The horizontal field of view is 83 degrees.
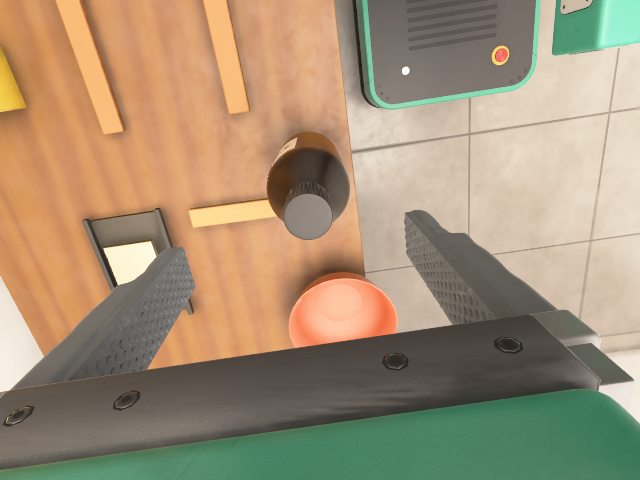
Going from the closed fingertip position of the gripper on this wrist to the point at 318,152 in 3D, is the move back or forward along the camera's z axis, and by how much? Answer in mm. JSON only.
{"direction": "forward", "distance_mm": 180}

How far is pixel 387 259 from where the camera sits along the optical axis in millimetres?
1496

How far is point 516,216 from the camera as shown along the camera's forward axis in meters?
1.440

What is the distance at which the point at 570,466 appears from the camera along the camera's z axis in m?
0.044

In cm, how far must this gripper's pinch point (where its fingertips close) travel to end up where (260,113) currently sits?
38.7

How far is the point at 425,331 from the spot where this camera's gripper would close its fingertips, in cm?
11.7

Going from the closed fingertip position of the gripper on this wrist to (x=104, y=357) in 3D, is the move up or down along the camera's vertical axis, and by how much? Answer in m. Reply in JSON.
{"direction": "down", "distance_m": 0.030}

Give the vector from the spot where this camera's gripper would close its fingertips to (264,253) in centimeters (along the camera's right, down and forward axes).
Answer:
(-8.0, 1.7, 41.3)

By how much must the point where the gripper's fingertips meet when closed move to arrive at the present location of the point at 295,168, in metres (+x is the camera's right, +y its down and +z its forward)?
(-0.012, -0.074, 0.165)

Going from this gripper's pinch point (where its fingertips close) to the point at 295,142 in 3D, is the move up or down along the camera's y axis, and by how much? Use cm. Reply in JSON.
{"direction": "up", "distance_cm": 11.9}

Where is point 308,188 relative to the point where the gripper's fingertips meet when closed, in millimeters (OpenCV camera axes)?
(2, -49, 124)

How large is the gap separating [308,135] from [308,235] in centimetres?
21.0

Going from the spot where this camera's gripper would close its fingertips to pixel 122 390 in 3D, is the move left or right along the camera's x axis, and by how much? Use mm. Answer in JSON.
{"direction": "left", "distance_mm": 27}

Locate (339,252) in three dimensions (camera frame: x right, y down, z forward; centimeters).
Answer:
(3.2, 2.1, 60.2)

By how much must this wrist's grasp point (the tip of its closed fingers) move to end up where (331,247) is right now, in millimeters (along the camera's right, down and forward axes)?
(31, 7, 413)

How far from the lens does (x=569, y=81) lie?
1258 millimetres

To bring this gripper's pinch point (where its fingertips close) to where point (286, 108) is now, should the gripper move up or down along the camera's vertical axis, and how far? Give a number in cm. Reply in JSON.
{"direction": "up", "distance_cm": 19.2}

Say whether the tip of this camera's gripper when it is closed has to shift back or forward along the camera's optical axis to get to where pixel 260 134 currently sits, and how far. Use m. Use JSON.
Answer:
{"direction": "forward", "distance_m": 0.343}

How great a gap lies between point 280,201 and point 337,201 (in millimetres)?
56
